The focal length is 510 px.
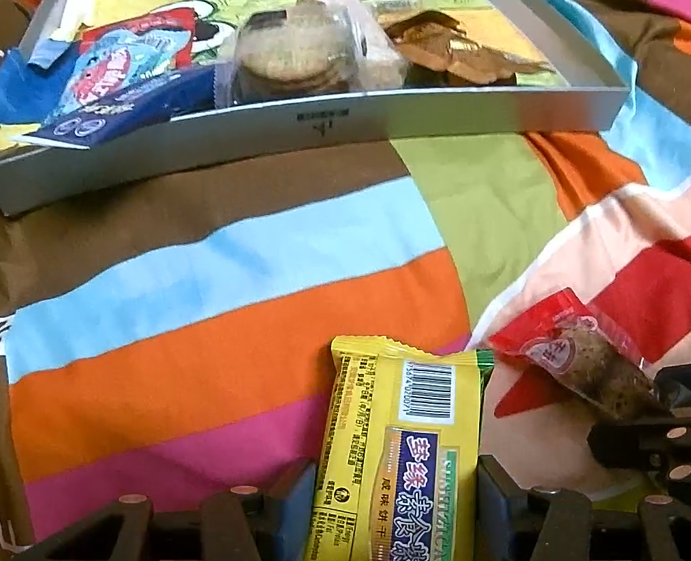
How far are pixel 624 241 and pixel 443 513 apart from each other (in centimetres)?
19.0

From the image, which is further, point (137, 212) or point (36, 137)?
point (137, 212)

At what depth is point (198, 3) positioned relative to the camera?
323mm

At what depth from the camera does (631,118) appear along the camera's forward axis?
0.294 m

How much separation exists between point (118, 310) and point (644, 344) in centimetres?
23.4

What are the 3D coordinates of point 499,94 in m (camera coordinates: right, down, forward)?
(0.072, -0.091, 0.227)

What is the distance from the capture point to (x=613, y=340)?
0.610ft

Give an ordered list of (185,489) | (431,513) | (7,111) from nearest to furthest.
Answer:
(431,513) < (185,489) < (7,111)

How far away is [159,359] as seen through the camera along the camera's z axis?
175 mm

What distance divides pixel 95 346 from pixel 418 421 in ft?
0.406

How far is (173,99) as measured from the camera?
19.5cm

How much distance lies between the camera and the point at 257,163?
0.228 meters

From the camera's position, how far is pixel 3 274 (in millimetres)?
199

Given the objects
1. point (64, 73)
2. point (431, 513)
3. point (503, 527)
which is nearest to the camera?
point (503, 527)

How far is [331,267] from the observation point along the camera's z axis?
8.06 inches

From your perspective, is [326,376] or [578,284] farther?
[578,284]

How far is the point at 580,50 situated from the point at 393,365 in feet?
0.832

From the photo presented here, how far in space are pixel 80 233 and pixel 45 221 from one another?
0.93 inches

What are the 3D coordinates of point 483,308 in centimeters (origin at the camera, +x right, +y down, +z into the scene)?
(5.9, 1.1, 21.4)

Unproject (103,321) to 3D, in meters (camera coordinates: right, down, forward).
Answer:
(-0.096, 0.013, 0.185)

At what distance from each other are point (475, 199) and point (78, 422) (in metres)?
0.193

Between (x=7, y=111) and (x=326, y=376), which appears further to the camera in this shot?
(x=7, y=111)

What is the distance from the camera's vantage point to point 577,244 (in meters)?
0.234
